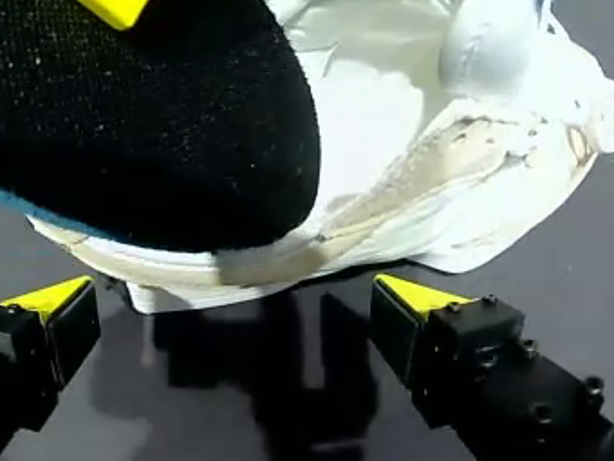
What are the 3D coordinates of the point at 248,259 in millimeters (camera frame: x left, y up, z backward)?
(15, -8, -100)

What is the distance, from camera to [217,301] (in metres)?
0.169

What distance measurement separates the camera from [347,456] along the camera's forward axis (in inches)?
6.65

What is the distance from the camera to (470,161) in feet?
0.301

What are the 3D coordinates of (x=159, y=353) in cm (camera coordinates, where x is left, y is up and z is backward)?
(6.8, -6.3, -17.1)

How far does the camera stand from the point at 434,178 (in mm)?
90

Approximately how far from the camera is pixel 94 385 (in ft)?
0.537

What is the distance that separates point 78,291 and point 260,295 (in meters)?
0.090

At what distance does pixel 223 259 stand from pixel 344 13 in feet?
0.283

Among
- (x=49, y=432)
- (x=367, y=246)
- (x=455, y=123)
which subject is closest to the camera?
(x=455, y=123)

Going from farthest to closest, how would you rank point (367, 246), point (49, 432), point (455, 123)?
point (49, 432)
point (367, 246)
point (455, 123)

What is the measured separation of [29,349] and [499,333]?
0.101m

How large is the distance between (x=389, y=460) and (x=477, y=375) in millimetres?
136

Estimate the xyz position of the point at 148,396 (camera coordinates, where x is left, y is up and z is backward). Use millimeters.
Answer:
(72, -86, -166)

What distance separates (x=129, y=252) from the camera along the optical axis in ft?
0.305

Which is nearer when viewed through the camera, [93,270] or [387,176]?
[387,176]

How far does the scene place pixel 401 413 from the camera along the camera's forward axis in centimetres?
17.5

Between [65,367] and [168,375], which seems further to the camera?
[168,375]

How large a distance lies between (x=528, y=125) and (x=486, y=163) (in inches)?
0.71

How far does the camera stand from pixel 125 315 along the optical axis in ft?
0.565

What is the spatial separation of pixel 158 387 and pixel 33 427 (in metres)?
0.110

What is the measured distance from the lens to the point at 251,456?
0.542ft

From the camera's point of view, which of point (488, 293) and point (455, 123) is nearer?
point (455, 123)
